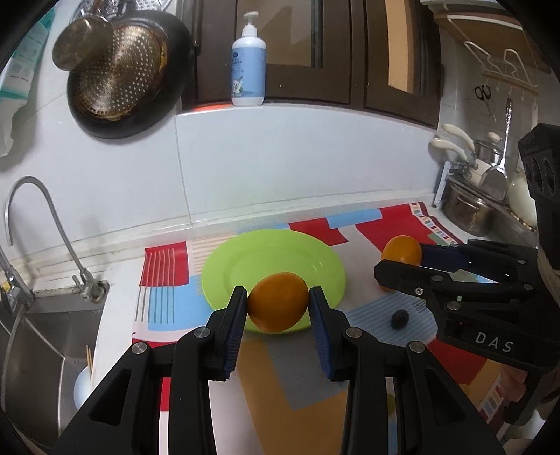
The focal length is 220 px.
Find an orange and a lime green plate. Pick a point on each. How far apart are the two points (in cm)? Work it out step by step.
Orange: at (278, 302), depth ~ 10.5 cm
Lime green plate: at (280, 252), depth ~ 37.4 cm
Gap across the image ~ 0.8 cm
Depth gap = 37.4 - 10.5 = 26.9 cm
Distance = sqrt(gap across the image**2 + depth gap**2) = sqrt(0.8**2 + 26.9**2) = 26.9 cm
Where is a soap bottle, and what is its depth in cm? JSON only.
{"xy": [249, 67], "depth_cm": 26.7}
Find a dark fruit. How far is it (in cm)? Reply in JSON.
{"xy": [400, 319], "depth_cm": 23.9}
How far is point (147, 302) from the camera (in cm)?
26.8
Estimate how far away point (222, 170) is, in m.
0.354
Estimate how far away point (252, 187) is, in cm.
39.1
